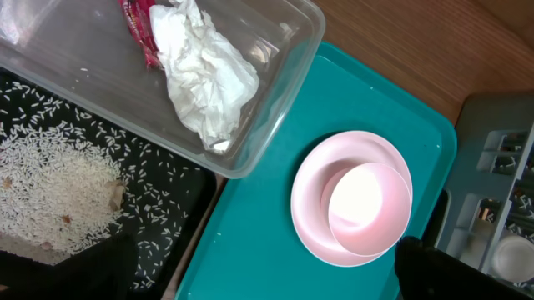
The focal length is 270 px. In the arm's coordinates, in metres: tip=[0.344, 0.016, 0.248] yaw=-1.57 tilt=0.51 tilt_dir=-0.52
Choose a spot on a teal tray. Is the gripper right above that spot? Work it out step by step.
Teal tray: pixel (253, 262)
Spot straight below the gripper: (213, 173)
Offset right in the image ≈ 0.053 m
Offset up in the image ≈ -0.121 m
Image right, in the arm's axes = (cos(yaw), sin(yaw)) = (cos(-1.57), sin(-1.57)) = (0.001, -1.000)
Image up, in the arm's axes = (-sin(yaw), cos(yaw)) = (1.000, 0.001)
Move = offset right * image right + offset up * image up = 0.053 * (0.001, -1.000) + (-0.121) * (1.000, 0.001) = (-0.121, -0.053) m
Goal = tip + move = (0.344, 0.016) + (-0.121, -0.053) = (0.223, -0.037) m
Distance to move = sqrt((-0.121)^2 + (-0.053)^2) = 0.132 m
Lined up (within 0.02 m)? 0.132 >= 0.02, so no
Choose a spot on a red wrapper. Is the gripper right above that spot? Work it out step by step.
Red wrapper: pixel (143, 40)
Spot straight below the gripper: (213, 173)
Offset right in the image ≈ -0.074 m
Offset up in the image ≈ 0.143 m
Image right, in the arm's axes = (cos(yaw), sin(yaw)) = (cos(-1.57), sin(-1.57)) = (0.001, -1.000)
Image up, in the arm's axes = (-sin(yaw), cos(yaw)) = (1.000, 0.001)
Move = offset right * image right + offset up * image up = -0.074 * (0.001, -1.000) + 0.143 * (1.000, 0.001) = (0.143, 0.074) m
Goal = tip + move = (0.344, 0.016) + (0.143, 0.074) = (0.487, 0.090) m
Distance to move = sqrt(0.143^2 + 0.074^2) = 0.161 m
Lined up (within 0.02 m)? 0.161 >= 0.02, so no
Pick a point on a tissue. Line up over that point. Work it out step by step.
Tissue: pixel (212, 77)
Spot straight below the gripper: (213, 173)
Offset right in the image ≈ -0.004 m
Offset up in the image ≈ 0.110 m
Image right, in the arm's axes = (cos(yaw), sin(yaw)) = (cos(-1.57), sin(-1.57)) = (0.001, -1.000)
Image up, in the arm's axes = (-sin(yaw), cos(yaw)) = (1.000, 0.001)
Move = offset right * image right + offset up * image up = -0.004 * (0.001, -1.000) + 0.110 * (1.000, 0.001) = (0.110, 0.004) m
Goal = tip + move = (0.344, 0.016) + (0.110, 0.004) = (0.454, 0.020) m
Distance to move = sqrt(0.110^2 + 0.004^2) = 0.110 m
Lined up to begin with (within 0.02 m)? 0.110 >= 0.02, so no
